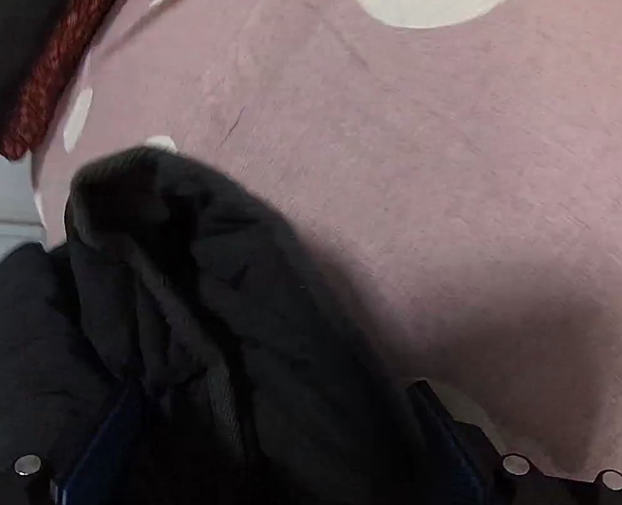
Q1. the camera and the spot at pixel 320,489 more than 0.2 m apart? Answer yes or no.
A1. No.

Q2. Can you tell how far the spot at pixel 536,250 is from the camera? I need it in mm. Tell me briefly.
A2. From where the picture was taken, the spot at pixel 536,250 is about 89 mm away.

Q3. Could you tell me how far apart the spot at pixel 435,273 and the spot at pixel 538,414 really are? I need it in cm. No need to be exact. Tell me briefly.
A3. From the spot at pixel 435,273 to the spot at pixel 538,414 it is 5 cm.

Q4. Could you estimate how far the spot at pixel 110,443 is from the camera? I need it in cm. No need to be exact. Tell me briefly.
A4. Seen from the camera, the spot at pixel 110,443 lies at a depth of 7 cm.

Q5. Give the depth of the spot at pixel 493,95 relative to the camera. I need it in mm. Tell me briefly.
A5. In camera coordinates, the spot at pixel 493,95 has a depth of 97 mm.

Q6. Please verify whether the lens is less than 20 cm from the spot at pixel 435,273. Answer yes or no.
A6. Yes.

